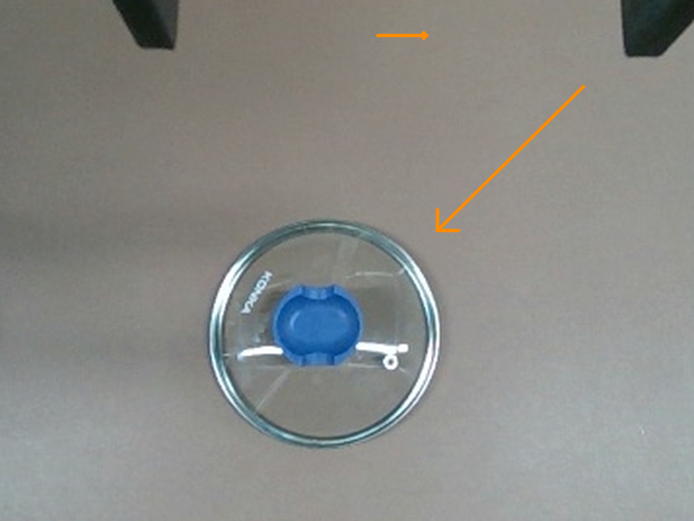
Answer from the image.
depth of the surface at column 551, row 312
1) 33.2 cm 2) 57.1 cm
2)
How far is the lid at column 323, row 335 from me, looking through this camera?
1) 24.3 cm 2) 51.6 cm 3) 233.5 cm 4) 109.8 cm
2)
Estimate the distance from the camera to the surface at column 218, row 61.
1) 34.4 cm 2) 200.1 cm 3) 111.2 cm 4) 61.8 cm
4)
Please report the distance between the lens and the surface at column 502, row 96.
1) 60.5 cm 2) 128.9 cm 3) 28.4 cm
1)
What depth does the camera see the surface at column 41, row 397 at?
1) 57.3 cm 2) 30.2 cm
1)
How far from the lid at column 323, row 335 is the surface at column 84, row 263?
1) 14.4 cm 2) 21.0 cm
2)
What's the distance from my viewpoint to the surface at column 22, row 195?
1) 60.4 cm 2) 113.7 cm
1)
